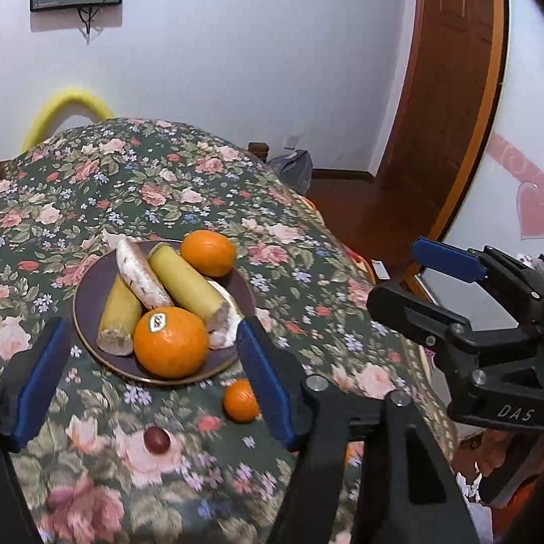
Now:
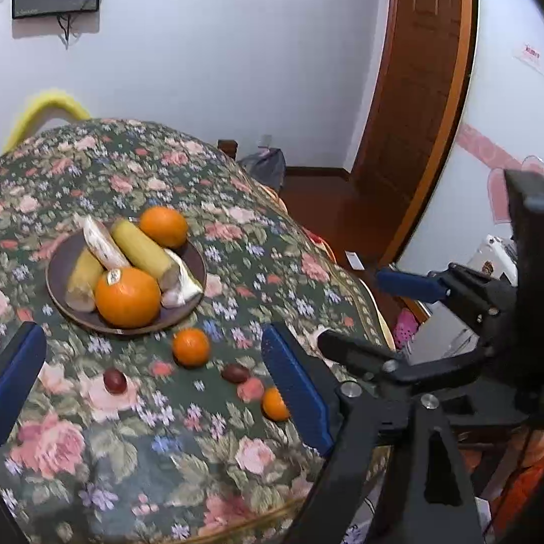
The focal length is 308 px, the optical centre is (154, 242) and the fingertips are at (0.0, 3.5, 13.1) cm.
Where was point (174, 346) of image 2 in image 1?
[225, 399]
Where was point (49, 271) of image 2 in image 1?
[76, 302]
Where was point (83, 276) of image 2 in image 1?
[119, 316]
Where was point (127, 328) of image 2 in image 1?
[170, 378]
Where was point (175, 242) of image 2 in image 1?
[221, 271]
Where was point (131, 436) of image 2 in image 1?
[175, 502]
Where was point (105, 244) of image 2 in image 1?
[143, 275]
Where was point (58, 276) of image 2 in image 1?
[87, 310]
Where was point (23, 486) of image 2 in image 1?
out of view
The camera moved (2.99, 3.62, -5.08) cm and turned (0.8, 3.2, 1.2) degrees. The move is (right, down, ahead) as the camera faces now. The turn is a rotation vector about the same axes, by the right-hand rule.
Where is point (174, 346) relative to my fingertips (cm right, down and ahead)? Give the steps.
In image 1: (225, 399)
Lens distortion: too large to triangulate
Depth ≈ 28.1 cm
Right of the camera ≈ 1.9 cm
Down from the camera ≈ 9.9 cm
Offset = (right, down, depth) - fingertips = (1.9, 9.9, 28.1) - (0.0, 3.5, 13.1) = (1.9, 6.4, 15.0) cm
Would closing now pinch that exact spot? no
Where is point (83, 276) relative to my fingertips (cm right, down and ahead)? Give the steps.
In image 1: (119, 316)
Lens distortion: small
Corrected for the turn = (119, 316) rotated by (-0.8, -3.2, -1.2) degrees = (103, 322)
Disparity in y = 322 - 276 = 46 px
Pixels from centre = 322 - 242 = 80 px
Depth = (focal length × move down - pixels from centre × move ahead) / disparity = (308 × 3.62 - 80 × (-5.08)) / 46 = (1114.96 - (-406.4)) / 46 = 1521.36 / 46 = 33.1 cm
Right of the camera ≈ -7.8 cm
Down from the camera ≈ 3.7 cm
Offset = (right, down, depth) - fingertips = (-7.8, 3.7, 33.1) - (0.0, 3.5, 13.1) = (-7.8, 0.2, 20.0) cm
Would closing now pinch that exact spot? no
